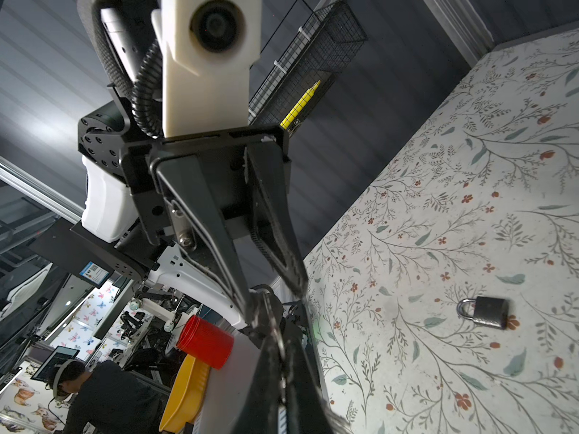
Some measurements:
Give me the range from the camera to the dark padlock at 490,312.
280 millimetres.
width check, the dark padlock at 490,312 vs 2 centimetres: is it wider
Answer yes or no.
Yes.
